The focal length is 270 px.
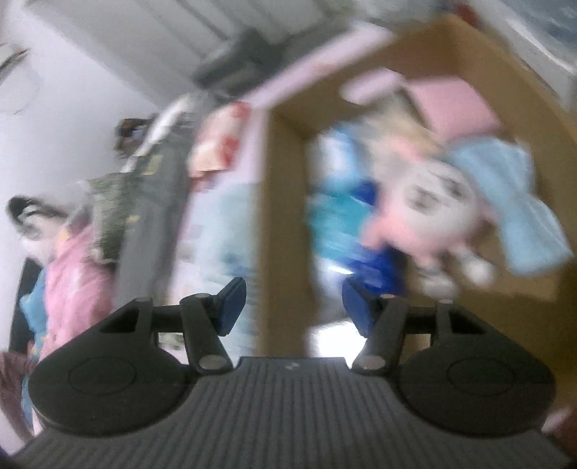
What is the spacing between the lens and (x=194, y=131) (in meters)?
0.67

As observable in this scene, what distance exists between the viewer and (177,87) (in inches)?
96.42

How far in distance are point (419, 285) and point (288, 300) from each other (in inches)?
5.10

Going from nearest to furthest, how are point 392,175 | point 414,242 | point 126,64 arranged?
point 414,242 < point 392,175 < point 126,64

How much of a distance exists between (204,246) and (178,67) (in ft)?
8.89

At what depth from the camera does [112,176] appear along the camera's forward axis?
817 mm

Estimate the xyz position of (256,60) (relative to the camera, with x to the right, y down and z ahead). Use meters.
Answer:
(-0.247, -1.116, 1.637)

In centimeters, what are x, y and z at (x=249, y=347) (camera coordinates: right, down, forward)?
(-4.0, 12.0, 23.6)

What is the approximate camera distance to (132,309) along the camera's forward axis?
0.244ft

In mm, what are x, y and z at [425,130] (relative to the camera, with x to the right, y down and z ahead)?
(157, -107, 278)

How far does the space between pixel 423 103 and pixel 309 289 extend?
255mm

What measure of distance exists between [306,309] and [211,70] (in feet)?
6.53

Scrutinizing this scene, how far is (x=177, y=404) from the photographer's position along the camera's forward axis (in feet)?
0.14

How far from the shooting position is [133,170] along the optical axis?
37.38 inches

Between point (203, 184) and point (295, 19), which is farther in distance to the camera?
point (295, 19)

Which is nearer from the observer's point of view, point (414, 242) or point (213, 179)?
point (414, 242)

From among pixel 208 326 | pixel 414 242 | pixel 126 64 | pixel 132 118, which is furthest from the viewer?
pixel 132 118

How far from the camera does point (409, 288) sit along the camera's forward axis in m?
0.25

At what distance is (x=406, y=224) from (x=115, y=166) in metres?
3.21

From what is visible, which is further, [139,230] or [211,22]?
[211,22]

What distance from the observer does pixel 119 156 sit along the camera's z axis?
2.60 meters

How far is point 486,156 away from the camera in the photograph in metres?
0.20

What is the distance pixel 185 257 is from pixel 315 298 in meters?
0.35
